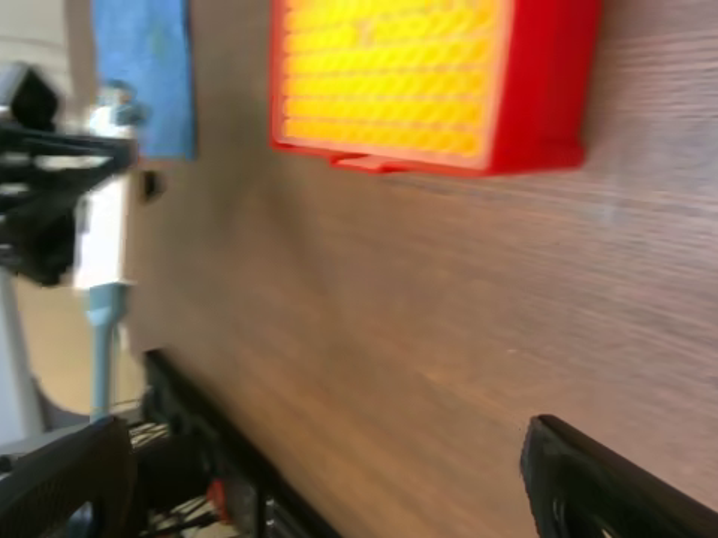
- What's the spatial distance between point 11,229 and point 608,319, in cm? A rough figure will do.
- around 29 cm
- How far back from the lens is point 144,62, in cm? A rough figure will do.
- around 50 cm
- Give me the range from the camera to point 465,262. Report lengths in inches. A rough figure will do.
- around 9 in
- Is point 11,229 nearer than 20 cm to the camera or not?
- no
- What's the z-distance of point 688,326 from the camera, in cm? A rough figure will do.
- around 17 cm
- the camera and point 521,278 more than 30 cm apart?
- no
